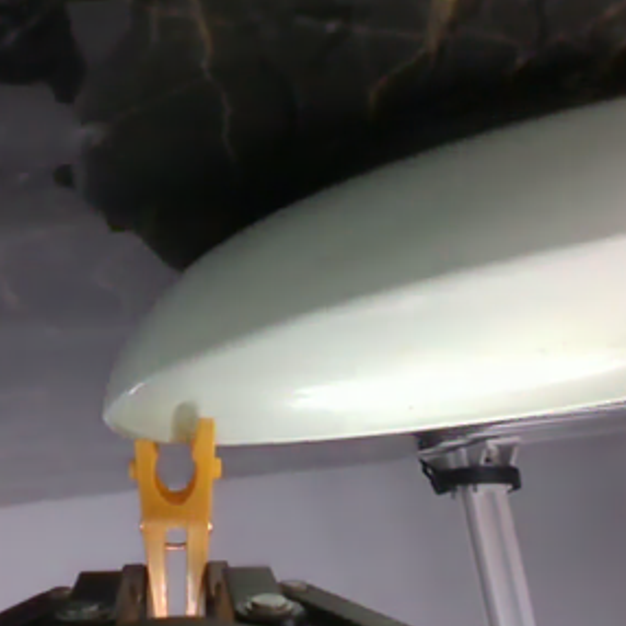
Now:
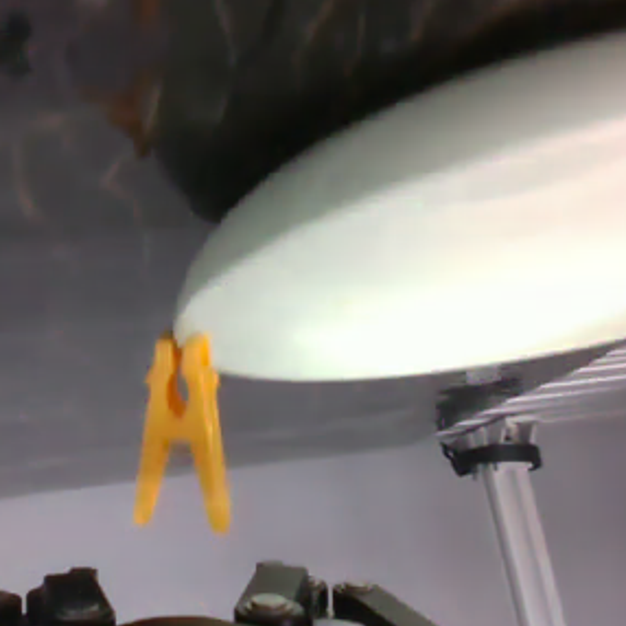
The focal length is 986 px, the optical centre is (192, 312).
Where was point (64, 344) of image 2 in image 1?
[45, 398]
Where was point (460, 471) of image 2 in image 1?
[439, 490]
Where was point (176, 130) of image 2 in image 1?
[173, 236]
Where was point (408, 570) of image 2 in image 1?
[383, 581]
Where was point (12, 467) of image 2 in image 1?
out of view
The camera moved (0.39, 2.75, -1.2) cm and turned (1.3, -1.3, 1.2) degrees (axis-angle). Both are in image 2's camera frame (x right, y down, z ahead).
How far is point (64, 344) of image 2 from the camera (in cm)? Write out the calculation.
Match in image 1: (45, 398)
Lens distortion: small
Corrected for the turn = (45, 398) rotated by (-1.3, 1.3, -1.2) degrees = (70, 423)
Disparity in y = 423 - 344 = 79 px
Pixels from centre = 423 - 312 = 111 px
Depth = (focal length · move down - pixels from centre · move ahead) / disparity = (986 · 2.75 - 111 · (-1.2)) / 79 = (2711.5 - (-133.2)) / 79 = 2844.7 / 79 = 36.0 cm
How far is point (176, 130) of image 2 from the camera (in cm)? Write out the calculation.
Match in image 1: (173, 236)
Lens distortion: small
Corrected for the turn = (173, 236) rotated by (-1.3, 1.3, -1.2) degrees = (194, 259)
Disparity in y = 259 - 130 = 129 px
Pixels from centre = 259 - 312 = -53 px
Depth = (focal length · move down - pixels from centre · move ahead) / disparity = (986 · 2.75 - (-53) · (-1.2)) / 129 = (2711.5 - 63.6) / 129 = 2647.9 / 129 = 20.5 cm
